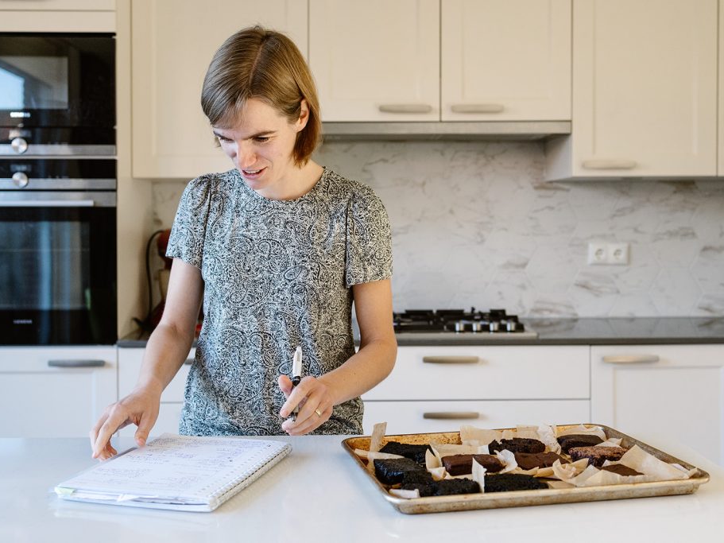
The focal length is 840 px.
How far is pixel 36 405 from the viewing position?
2.62 m

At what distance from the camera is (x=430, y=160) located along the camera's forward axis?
3137mm

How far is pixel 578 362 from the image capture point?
8.55 feet

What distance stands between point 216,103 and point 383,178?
1.79 meters

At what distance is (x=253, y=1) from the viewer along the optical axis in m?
2.77

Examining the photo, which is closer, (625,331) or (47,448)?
(47,448)

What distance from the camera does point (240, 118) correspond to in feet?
4.53

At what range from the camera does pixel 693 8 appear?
2.78 metres

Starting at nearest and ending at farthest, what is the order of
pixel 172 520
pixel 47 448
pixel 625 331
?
pixel 172 520 < pixel 47 448 < pixel 625 331

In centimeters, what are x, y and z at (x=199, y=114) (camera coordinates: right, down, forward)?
(-54, -52, 279)

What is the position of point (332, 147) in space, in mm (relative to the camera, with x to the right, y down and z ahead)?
(-109, -459, 3115)

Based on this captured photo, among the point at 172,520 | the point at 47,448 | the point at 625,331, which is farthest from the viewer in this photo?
the point at 625,331

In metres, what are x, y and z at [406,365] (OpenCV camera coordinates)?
(0.14, 0.29, 2.60)

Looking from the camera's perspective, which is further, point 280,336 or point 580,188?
point 580,188

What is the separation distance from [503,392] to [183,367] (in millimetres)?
991

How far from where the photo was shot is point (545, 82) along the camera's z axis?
2.79 metres

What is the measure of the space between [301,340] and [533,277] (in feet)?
5.84

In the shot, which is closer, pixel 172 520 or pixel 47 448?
pixel 172 520

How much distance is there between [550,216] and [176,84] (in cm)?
143

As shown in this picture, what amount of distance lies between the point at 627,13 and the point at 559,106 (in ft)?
1.25

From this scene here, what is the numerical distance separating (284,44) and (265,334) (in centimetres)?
52

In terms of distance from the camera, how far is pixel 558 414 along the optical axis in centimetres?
259

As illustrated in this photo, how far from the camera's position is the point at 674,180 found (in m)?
3.14
